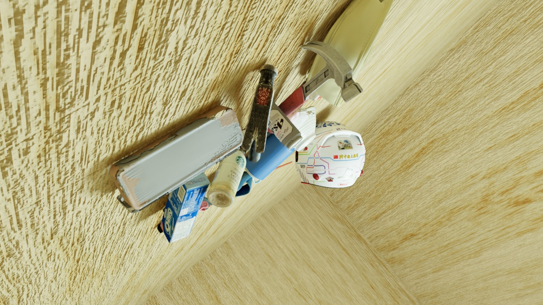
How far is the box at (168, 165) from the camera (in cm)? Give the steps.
Endpoints: (117, 197), (239, 123)
Real size: about 23.1 cm
Size in the image = sqrt((239 - 117)^2 + (197 - 123)^2) = 143 px
Focal length: about 390 px
Distance = focal length * real size / size in the image = 390 * 23.1 / 143 = 63.0 cm
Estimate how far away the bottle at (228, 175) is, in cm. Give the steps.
Endpoints: (240, 150), (215, 206)
Real size: about 13.1 cm
Size in the image = sqrt((240 - 215)^2 + (206 - 150)^2) = 61 px
Distance = focal length * real size / size in the image = 390 * 13.1 / 61 = 83.8 cm
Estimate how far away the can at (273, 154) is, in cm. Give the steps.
Endpoints: (282, 143), (250, 175)
Real size: about 12.4 cm
Size in the image = sqrt((282 - 250)^2 + (175 - 143)^2) = 45 px
Distance = focal length * real size / size in the image = 390 * 12.4 / 45 = 107.5 cm
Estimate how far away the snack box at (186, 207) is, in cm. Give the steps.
Endpoints: (199, 174), (172, 242)
Real size: about 16.1 cm
Size in the image = sqrt((199 - 172)^2 + (242 - 174)^2) = 73 px
Distance = focal length * real size / size in the image = 390 * 16.1 / 73 = 86.0 cm
